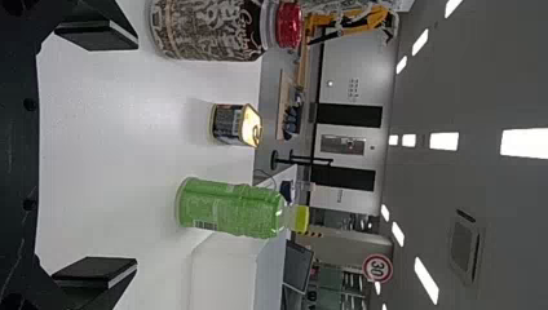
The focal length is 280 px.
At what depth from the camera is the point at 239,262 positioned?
1.212 ft

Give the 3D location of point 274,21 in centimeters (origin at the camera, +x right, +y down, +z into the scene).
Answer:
(0.0, -11.9, 24.8)

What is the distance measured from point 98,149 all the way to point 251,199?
0.161 metres

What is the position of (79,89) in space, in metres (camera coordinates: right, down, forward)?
(-0.134, -0.044, 0.190)

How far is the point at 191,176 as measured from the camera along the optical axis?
36.0cm

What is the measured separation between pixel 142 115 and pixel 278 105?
4.161 meters

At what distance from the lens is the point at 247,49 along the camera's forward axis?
25.2 cm

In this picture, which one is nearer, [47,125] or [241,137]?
[47,125]

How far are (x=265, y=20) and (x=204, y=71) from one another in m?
0.153

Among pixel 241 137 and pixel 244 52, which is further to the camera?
pixel 241 137

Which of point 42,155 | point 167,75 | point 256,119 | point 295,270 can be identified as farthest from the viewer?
point 295,270

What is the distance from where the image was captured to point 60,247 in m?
0.187

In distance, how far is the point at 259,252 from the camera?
0.382 metres

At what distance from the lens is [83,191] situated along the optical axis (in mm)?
201

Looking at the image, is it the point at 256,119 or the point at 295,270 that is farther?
the point at 295,270

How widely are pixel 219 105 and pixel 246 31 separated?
0.579ft

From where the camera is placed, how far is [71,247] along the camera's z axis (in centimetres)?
19.6

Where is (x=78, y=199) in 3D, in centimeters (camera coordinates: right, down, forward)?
(-14.0, 3.3, 19.7)

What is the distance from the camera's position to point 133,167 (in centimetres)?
25.1

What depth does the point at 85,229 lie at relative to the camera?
20.7 centimetres

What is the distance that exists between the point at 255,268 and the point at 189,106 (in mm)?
224

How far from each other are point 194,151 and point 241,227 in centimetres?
11.8

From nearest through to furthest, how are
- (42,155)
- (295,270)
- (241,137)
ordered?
1. (42,155)
2. (241,137)
3. (295,270)
